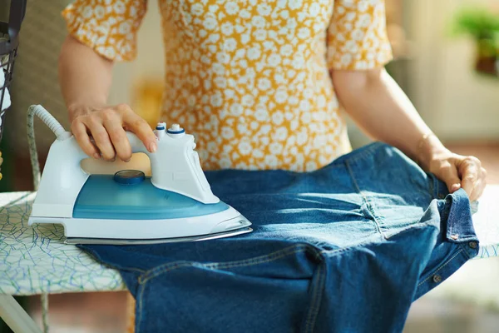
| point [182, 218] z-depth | 1.180 metres |
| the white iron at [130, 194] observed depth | 1.208 metres |
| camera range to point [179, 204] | 1.195 metres |
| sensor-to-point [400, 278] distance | 1.094 metres |
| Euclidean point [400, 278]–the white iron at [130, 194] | 0.359 metres |
